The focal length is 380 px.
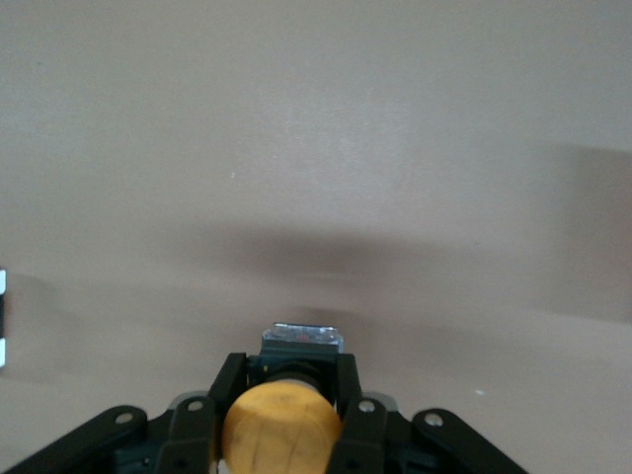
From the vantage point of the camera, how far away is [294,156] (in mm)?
256

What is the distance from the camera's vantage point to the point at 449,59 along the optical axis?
244mm

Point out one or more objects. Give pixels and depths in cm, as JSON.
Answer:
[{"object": "orange-yellow button", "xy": [281, 426], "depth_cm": 11.8}]

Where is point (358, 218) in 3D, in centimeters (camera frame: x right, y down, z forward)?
(2.7, -1.3, 25.8)

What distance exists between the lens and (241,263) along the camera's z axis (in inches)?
10.45

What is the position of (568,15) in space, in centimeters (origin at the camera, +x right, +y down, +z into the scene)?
(15.6, -14.0, 23.7)

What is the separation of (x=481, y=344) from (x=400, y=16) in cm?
22.4

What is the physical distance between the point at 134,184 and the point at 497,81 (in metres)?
0.251

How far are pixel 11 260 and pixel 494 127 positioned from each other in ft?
1.146

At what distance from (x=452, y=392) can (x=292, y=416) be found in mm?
188

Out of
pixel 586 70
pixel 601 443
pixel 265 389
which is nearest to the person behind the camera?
pixel 265 389

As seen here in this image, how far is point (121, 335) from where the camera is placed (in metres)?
0.276

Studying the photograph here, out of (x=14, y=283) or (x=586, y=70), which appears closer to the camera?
(x=586, y=70)

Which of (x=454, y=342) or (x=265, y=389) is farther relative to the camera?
(x=454, y=342)

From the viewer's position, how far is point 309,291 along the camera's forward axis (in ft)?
0.870

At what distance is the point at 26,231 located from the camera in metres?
0.271

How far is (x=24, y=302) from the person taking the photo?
277mm

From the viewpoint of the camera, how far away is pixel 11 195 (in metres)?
0.269
